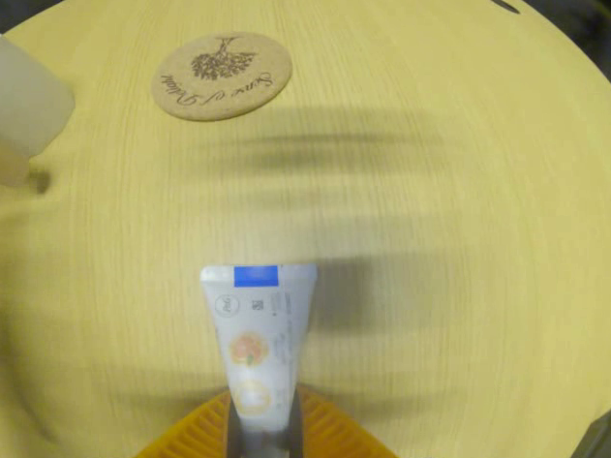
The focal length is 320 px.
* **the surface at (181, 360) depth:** 16 cm
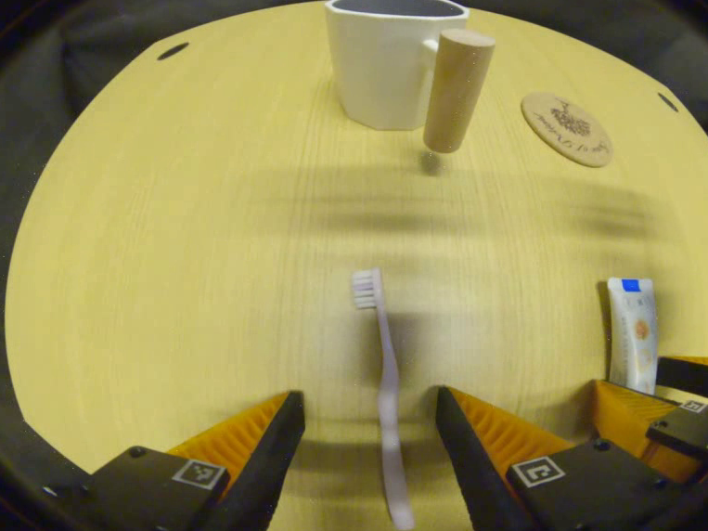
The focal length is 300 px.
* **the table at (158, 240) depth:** 18 cm
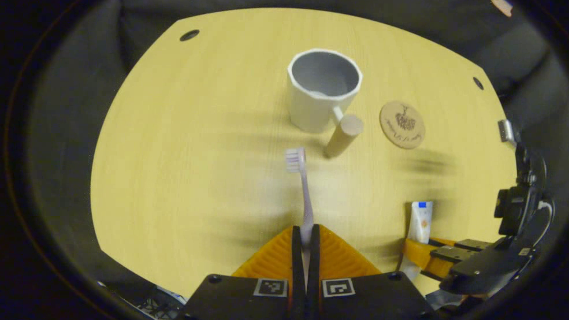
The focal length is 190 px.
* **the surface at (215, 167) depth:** 27 cm
